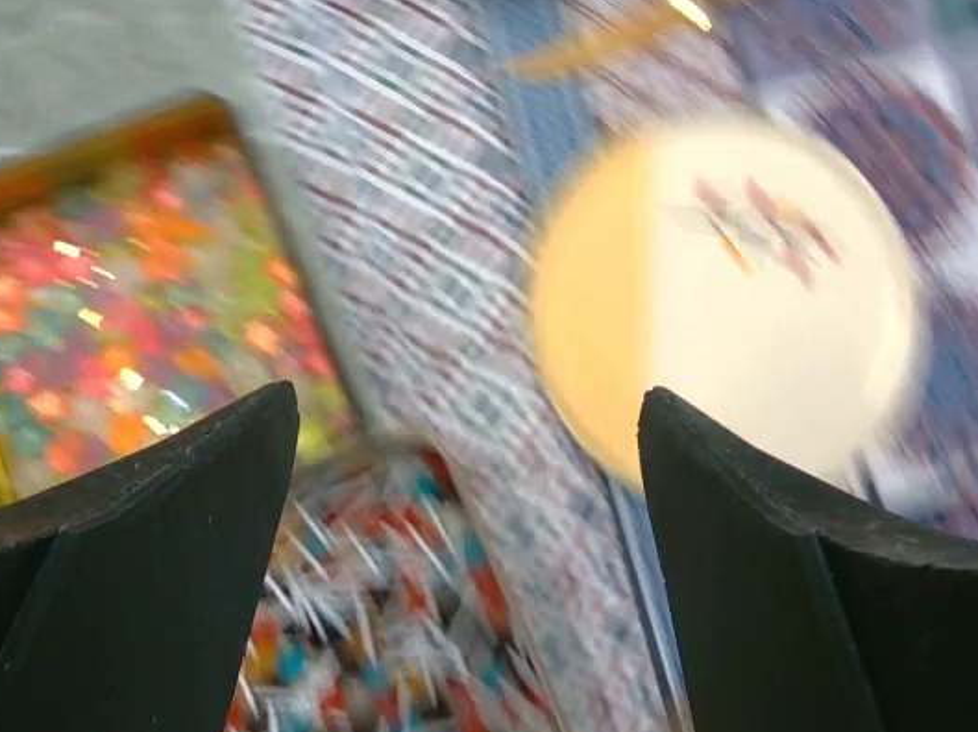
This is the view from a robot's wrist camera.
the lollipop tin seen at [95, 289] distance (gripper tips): 27.5 cm
